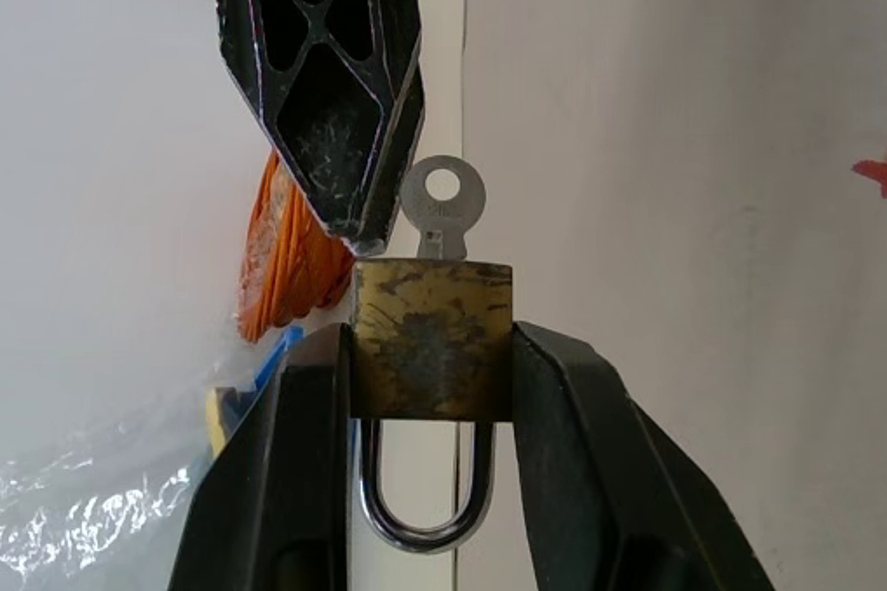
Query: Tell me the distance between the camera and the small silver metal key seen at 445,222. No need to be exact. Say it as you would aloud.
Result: Ten centimetres
